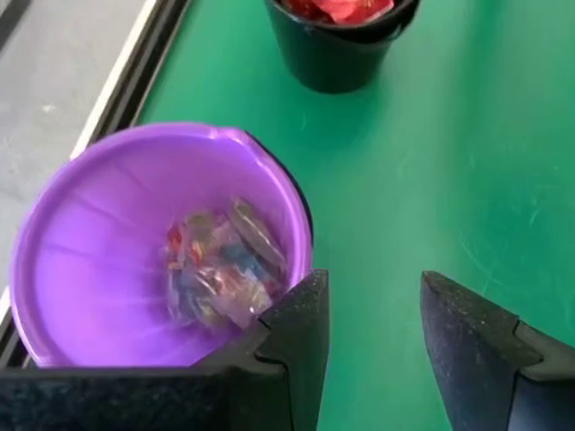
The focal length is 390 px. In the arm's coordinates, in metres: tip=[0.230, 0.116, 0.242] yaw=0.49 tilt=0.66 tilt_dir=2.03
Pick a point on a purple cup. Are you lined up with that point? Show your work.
Purple cup: at (163, 171)
Spot straight below the gripper: (348, 325)
Offset right in the image ≈ -0.133 m
Offset up in the image ≈ 0.101 m
Image right, in the arm's axes = (cos(yaw), sin(yaw)) = (cos(0.49), sin(0.49)) = (0.882, 0.471)
Image up, in the arm's axes = (-sin(yaw), cos(yaw)) = (-0.471, 0.882)
Move = offset right × image right + offset up × image up = -0.133 × (0.882, 0.471) + 0.101 × (-0.471, 0.882) = (-0.165, 0.026) m
Goal = tip + move = (0.230, 0.116) + (-0.165, 0.026) = (0.065, 0.142) m
Length of the move = √((-0.165)² + 0.026²) = 0.167 m
Lined up (within 0.02 m)? 0.167 ≥ 0.02, so no
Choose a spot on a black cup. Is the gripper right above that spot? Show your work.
Black cup: at (333, 54)
Spot straight below the gripper: (348, 325)
Offset right in the image ≈ -0.014 m
Offset up in the image ≈ 0.218 m
Image right, in the arm's axes = (cos(yaw), sin(yaw)) = (cos(0.49), sin(0.49)) = (0.882, 0.471)
Image up, in the arm's axes = (-sin(yaw), cos(yaw)) = (-0.471, 0.882)
Move = offset right × image right + offset up × image up = -0.014 × (0.882, 0.471) + 0.218 × (-0.471, 0.882) = (-0.115, 0.186) m
Goal = tip + move = (0.230, 0.116) + (-0.115, 0.186) = (0.115, 0.302) m
Length of the move = √((-0.115)² + 0.186²) = 0.219 m
Lined up (within 0.02 m)? 0.219 ≥ 0.02, so no
